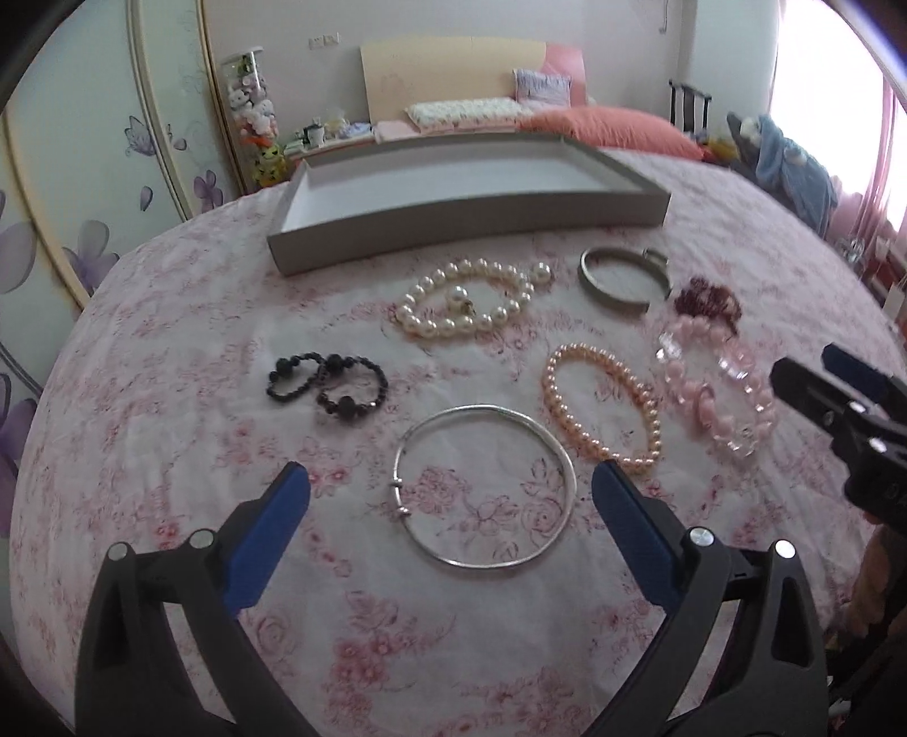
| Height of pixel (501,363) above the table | 0.0 centimetres |
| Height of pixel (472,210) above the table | 2.5 centimetres |
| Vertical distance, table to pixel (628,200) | 2.9 centimetres |
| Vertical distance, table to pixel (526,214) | 1.8 centimetres |
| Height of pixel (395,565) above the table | 0.0 centimetres |
